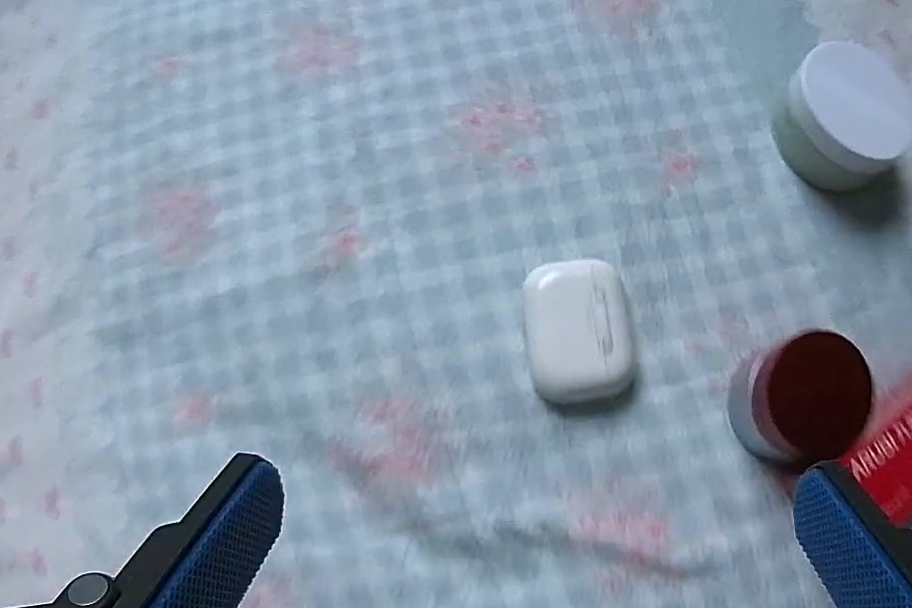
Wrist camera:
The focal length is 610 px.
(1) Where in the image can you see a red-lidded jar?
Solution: (805, 396)
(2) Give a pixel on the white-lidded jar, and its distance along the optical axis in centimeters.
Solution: (845, 114), 25.7 cm
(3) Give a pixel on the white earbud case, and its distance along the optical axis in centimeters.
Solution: (580, 330), 24.8 cm
